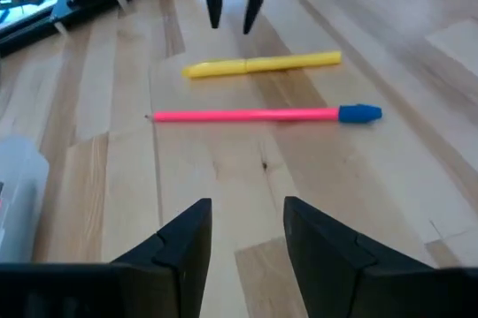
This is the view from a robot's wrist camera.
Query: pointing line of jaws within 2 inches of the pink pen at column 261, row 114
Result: Yes.
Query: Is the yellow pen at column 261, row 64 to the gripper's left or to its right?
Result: Right.
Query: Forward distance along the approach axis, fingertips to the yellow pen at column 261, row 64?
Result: About 6.3 inches.
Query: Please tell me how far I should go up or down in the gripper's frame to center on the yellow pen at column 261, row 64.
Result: 2.0 inches up.
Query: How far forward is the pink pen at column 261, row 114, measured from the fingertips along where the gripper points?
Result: About 4.5 inches.
